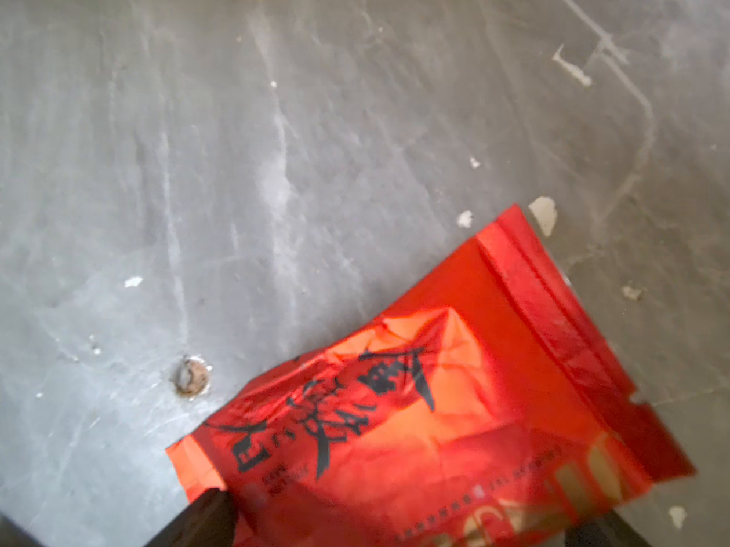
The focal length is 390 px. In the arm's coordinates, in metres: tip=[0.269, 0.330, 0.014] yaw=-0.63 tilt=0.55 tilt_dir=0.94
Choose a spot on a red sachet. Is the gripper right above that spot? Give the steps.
Red sachet: at (426, 408)
Spot straight below the gripper: (395, 510)
Offset right in the picture ≈ 0.006 m
Offset up in the picture ≈ 0.026 m
Picture right, in the arm's axes = (cos(yaw), sin(yaw)) = (cos(-0.63), sin(-0.63)) = (0.808, -0.589)
Picture up, in the arm's axes = (-sin(yaw), cos(yaw)) = (0.589, 0.808)
Move = offset right × picture right + offset up × picture up = 0.006 × (0.808, -0.589) + 0.026 × (0.589, 0.808) = (0.020, 0.017) m
Target = tip + move = (0.269, 0.330) + (0.020, 0.017) = (0.289, 0.347) m
Distance to move = √(0.020² + 0.017²) = 0.026 m
Lined up (within 0.02 m)? 0.026 ≥ 0.02, so no
